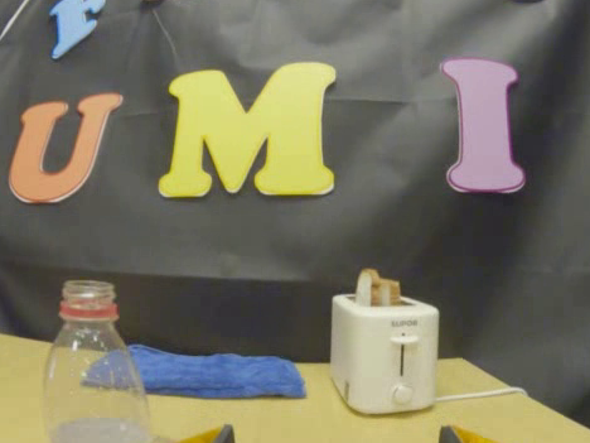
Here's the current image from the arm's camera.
| lens-to-point (496, 53) distance | 747 mm |
| the towel at pixel (203, 374) distance to camera | 636 mm |
| point (328, 51) depth value | 816 mm |
| point (506, 8) depth | 754 mm |
| depth of point (154, 187) | 820 mm |
